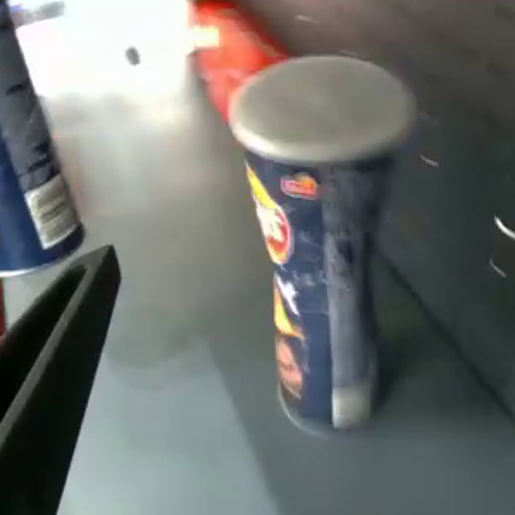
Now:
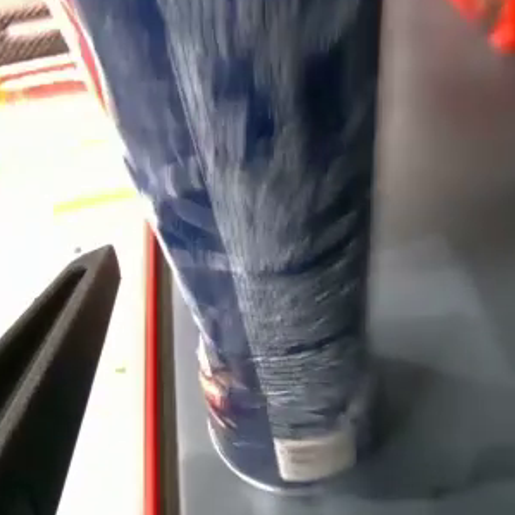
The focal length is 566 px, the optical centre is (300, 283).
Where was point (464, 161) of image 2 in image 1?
[234, 269]
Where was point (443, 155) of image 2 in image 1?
[219, 268]
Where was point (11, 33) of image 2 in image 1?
out of view
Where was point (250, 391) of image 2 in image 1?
hidden
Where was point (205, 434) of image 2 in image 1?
out of view
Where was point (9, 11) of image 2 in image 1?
out of view
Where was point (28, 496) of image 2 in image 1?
on the gripper
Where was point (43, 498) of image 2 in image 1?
on the gripper
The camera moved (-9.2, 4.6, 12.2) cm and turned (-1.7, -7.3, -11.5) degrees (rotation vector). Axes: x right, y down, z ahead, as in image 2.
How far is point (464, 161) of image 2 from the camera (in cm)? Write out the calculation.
Same point in image 1: (234, 269)
Lens distortion: small
With the camera's turn undone = (234, 269) rotated by (1.7, 7.3, 11.5) degrees = (312, 247)
Shift in x = 312 - 464 = -152 px
Pixels from centre = 312 - 300 = 12 px
Depth = (focal length * move right - pixels from centre * move ahead) / shift = (566 * (-9.2) - 12 * 12.2) / (-152) = (-5207.2 - 146.4) / (-152) = -5353.6 / (-152) = 35.2 cm
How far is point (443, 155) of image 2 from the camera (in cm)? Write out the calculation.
Same point in image 1: (219, 268)
Lens distortion: small
With the camera's turn undone = (219, 268) rotated by (1.7, 7.3, 11.5) degrees = (297, 243)
Shift in x = 297 - 443 = -146 px
Pixels from centre = 297 - 300 = -3 px
Depth = (focal length * move right - pixels from centre * move ahead) / shift = (566 * (-9.2) - (-3) * 12.2) / (-146) = (-5207.2 - (-36.6)) / (-146) = -5170.6 / (-146) = 35.4 cm
